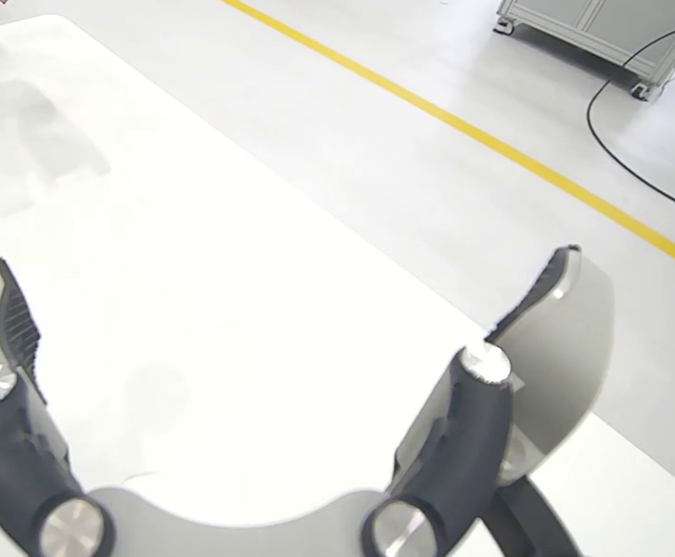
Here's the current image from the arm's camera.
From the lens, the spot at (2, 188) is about 0.37 meters away.
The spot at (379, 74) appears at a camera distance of 2.04 meters.
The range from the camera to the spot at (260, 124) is 1.57 meters.
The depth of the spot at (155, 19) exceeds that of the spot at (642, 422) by 0.71 meters.
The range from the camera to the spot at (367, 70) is 2.04 meters.
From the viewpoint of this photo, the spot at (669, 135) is 2.38 meters away.
